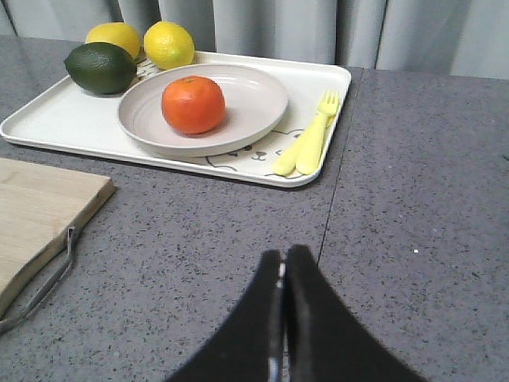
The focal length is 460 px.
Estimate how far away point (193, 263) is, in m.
0.376
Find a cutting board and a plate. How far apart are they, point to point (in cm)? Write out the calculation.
Cutting board: pixel (36, 200), depth ≈ 42.1 cm
Plate: pixel (255, 95), depth ≈ 60.0 cm
Offset in the image plane ≈ 22.3 cm
Depth offset = 60.0 - 42.1 = 17.9 cm
Distance = sqrt(offset in the image plane^2 + depth offset^2) = sqrt(22.3^2 + 17.9^2) = 28.6 cm
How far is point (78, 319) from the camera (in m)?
0.337
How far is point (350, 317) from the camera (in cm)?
8.1
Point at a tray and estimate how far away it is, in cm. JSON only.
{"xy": [65, 120], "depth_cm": 56.0}
